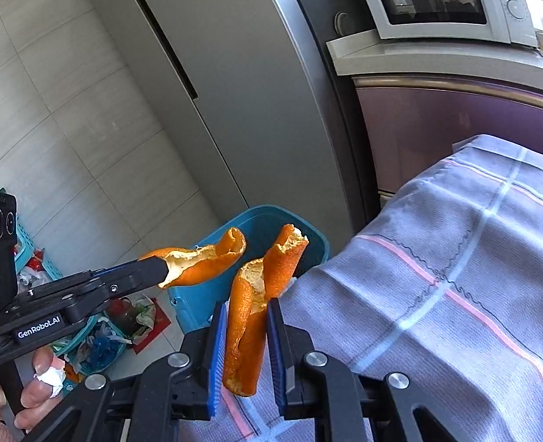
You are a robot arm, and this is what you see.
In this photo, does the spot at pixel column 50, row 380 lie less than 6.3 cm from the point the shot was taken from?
No

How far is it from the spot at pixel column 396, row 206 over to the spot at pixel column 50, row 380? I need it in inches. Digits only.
12.3

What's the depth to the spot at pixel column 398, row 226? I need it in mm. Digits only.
206

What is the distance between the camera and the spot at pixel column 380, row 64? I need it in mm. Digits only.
457

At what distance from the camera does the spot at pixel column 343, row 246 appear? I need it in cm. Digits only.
84.1

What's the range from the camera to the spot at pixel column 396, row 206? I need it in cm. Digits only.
22.8

